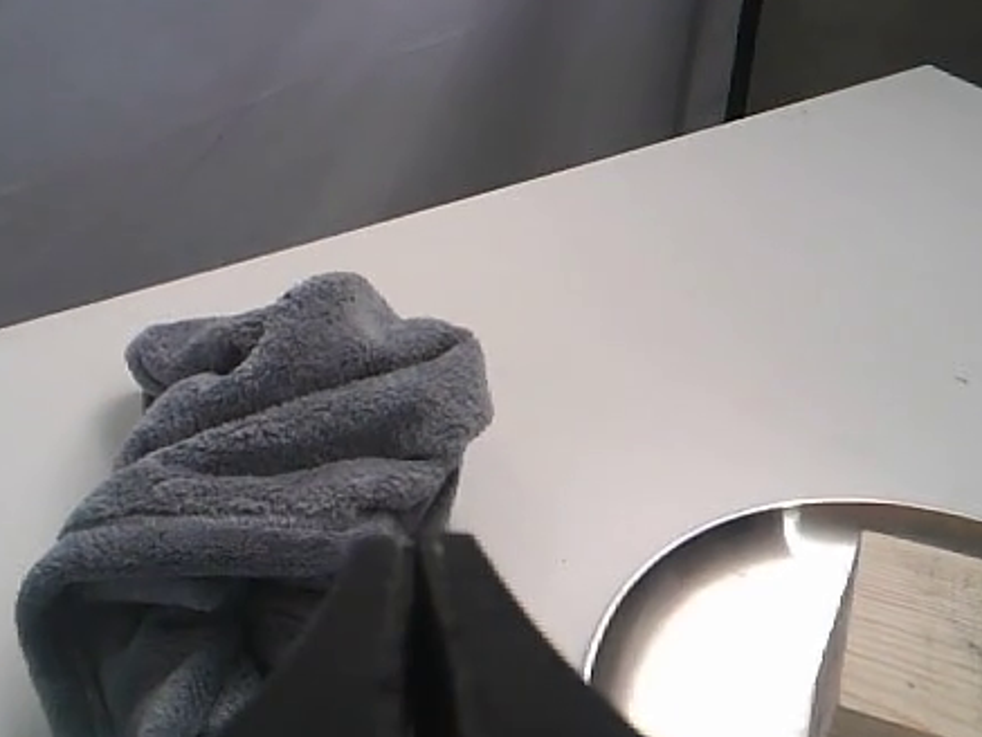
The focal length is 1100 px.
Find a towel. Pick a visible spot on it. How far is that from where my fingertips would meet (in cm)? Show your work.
Where the fingertips would meet: pixel (420, 660), depth ≈ 12.0 cm
Towel: pixel (306, 425), depth ≈ 42.3 cm
Ahead = object depth - fingertip depth = 42.3 - 12.0 = 30.3 cm
Right of the fingertips ≈ -3.9 cm
Down from the fingertips ≈ -0.9 cm
Straight-line distance = √(ahead² + right² + down²) = √(30.3² + (-3.9)² + (-0.9)²) = 30.6 cm
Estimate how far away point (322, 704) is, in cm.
8.1
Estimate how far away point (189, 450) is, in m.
0.414
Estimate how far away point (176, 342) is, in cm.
51.4
